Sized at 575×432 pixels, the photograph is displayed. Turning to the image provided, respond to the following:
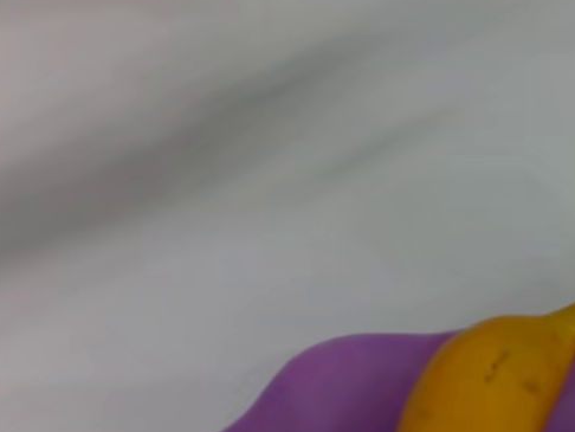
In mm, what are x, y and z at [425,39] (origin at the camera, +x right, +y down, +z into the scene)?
(87, -111, 449)

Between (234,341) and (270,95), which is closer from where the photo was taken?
(234,341)

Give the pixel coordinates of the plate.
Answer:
(320, 407)

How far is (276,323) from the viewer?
0.308 metres

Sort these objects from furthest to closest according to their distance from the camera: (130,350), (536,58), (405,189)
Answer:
(536,58)
(405,189)
(130,350)

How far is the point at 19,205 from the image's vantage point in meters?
0.356

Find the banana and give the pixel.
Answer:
[484, 394]

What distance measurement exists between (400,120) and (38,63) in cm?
21.9

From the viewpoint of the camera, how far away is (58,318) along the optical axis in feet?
1.022

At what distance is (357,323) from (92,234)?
0.133 metres

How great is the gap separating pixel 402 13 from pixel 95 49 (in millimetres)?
198

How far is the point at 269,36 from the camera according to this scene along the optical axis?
453mm

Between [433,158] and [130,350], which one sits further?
[433,158]

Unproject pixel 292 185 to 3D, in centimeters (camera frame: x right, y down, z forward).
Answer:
(0.3, -1.6, 36.3)

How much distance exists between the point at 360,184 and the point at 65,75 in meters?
0.191

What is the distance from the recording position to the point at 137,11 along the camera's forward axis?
0.471 metres

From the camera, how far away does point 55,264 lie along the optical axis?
332mm

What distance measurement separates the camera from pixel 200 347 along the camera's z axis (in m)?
0.301

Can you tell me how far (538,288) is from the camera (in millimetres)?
319
